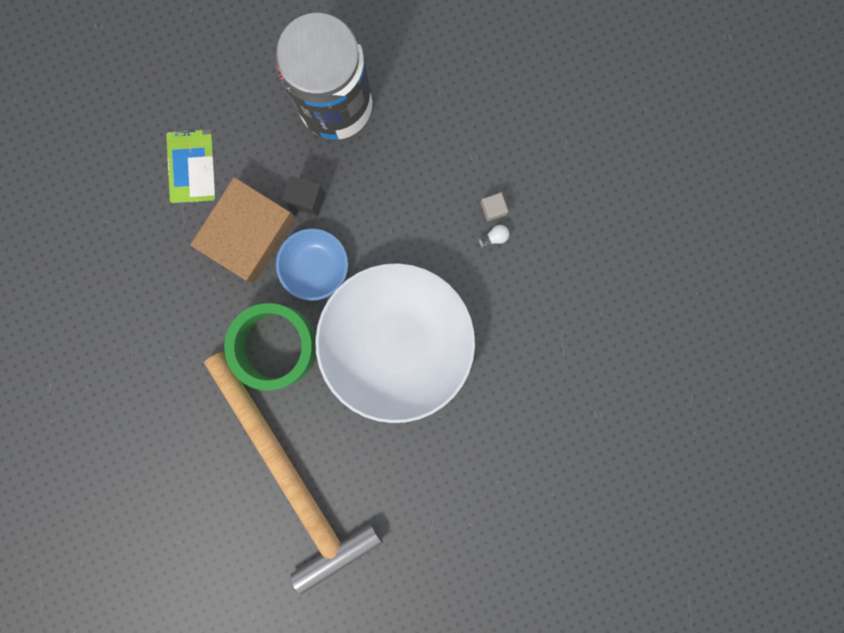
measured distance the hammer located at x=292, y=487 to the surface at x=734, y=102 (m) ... 0.698
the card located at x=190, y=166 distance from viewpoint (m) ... 0.819
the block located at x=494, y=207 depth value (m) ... 0.793
